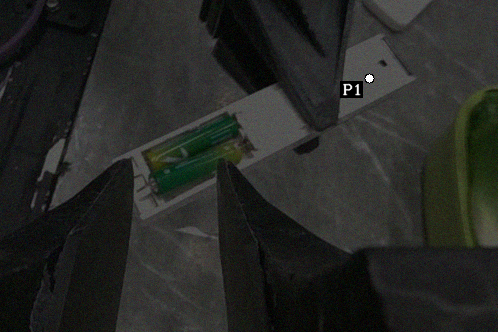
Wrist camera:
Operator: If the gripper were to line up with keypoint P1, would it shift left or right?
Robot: Looks like right.
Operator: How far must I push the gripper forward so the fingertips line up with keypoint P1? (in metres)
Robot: Approx. 0.077 meters.
